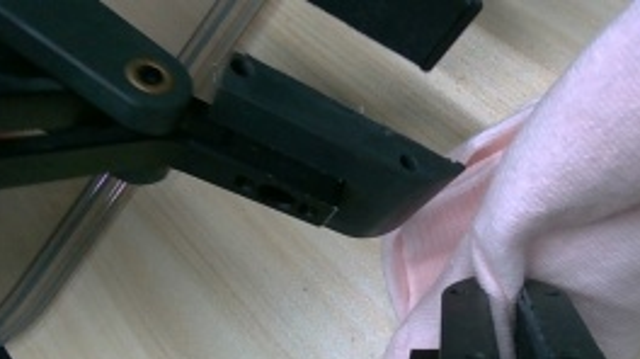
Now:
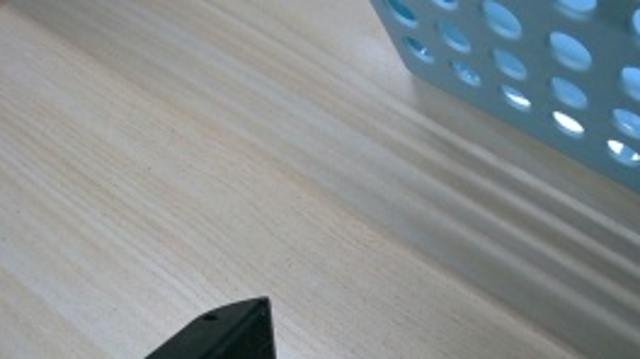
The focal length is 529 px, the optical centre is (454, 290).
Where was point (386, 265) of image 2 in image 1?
out of view
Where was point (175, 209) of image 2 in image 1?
hidden
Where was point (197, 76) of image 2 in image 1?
[588, 33]
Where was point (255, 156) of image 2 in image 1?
out of view
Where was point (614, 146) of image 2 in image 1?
out of view
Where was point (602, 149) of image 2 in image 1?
out of view
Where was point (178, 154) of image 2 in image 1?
hidden
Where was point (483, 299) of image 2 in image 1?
out of view
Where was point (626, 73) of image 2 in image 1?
out of view
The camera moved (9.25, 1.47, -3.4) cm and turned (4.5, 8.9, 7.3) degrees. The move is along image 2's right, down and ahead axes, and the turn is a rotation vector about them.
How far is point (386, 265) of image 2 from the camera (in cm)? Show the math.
Same point in image 1: out of view, so can't triangulate
Depth by eye ≈ 15.5 cm
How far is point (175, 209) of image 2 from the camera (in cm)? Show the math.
Same point in image 1: hidden, so can't triangulate
Depth by eye ≈ 17.1 cm
